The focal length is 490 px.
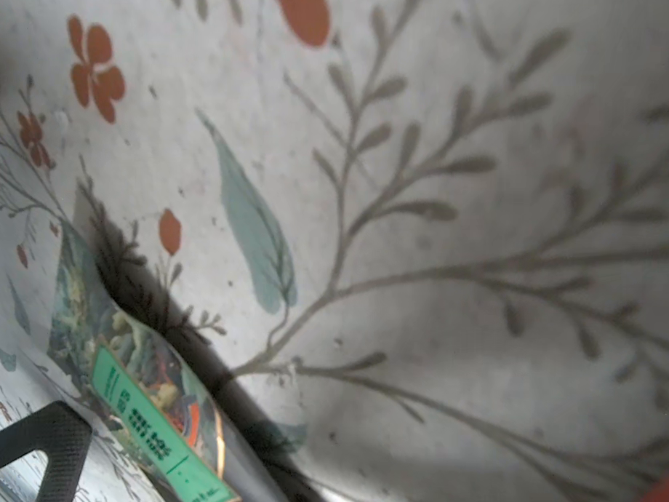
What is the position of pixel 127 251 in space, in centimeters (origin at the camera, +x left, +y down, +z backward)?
(4.7, 0.0, -10.7)

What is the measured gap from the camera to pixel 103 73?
0.290 feet

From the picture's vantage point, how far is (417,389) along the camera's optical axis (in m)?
0.072

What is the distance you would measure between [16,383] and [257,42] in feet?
0.727

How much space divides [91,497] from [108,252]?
167mm

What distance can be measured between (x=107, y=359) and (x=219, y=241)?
53mm

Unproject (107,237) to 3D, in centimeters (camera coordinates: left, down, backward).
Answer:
(5.3, -0.3, -11.0)

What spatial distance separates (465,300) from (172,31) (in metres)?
0.056

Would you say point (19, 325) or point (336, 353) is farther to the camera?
point (19, 325)

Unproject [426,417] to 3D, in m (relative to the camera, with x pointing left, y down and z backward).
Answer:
(-0.014, 0.024, -0.073)

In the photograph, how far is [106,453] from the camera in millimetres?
176

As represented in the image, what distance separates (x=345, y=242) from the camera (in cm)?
7.1

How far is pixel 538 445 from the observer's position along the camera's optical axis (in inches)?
2.47

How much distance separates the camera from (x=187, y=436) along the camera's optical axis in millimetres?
111

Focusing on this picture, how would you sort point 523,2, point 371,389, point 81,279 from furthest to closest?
point 81,279 > point 371,389 > point 523,2

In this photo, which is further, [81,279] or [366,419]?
[81,279]

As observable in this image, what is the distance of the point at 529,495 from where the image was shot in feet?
0.217

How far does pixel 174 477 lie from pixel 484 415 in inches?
3.57

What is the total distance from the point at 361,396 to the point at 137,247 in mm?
58

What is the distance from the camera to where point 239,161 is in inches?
3.03

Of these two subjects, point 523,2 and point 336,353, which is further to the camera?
point 336,353

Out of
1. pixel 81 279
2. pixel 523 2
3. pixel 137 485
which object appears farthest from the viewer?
pixel 137 485

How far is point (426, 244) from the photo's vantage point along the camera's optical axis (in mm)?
63
